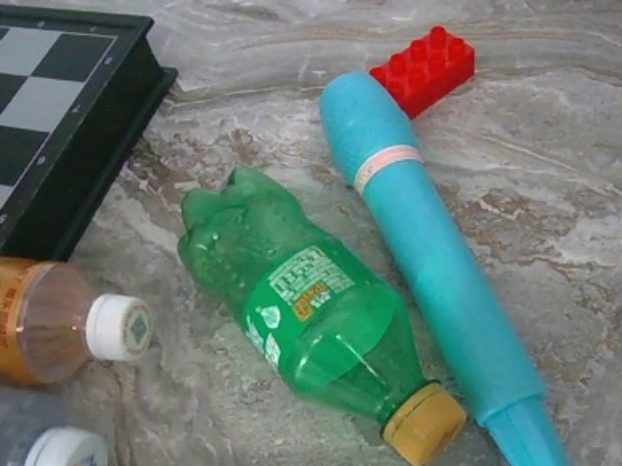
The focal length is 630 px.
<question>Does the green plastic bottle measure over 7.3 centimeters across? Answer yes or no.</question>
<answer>no</answer>
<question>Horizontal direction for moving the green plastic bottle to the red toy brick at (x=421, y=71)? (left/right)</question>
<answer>right</answer>
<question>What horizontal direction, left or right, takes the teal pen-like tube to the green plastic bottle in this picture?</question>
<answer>left</answer>
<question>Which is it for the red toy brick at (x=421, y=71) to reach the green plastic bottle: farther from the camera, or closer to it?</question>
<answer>closer</answer>
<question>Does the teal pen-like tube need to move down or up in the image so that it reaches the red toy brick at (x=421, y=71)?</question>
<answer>up</answer>
